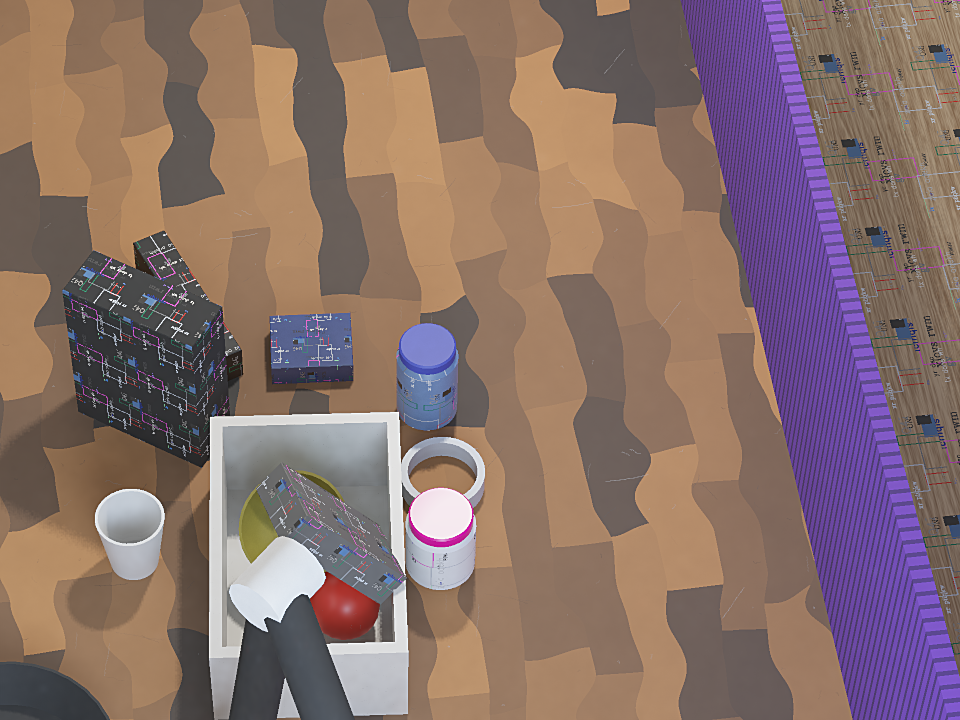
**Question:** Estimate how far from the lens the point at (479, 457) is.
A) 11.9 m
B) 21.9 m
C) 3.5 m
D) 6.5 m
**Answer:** C)

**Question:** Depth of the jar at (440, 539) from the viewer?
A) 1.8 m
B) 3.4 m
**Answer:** B)

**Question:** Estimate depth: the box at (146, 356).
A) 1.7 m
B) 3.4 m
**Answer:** B)

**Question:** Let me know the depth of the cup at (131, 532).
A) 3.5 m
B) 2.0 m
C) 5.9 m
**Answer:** A)

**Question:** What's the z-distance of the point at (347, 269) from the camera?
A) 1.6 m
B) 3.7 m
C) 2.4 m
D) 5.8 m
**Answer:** B)

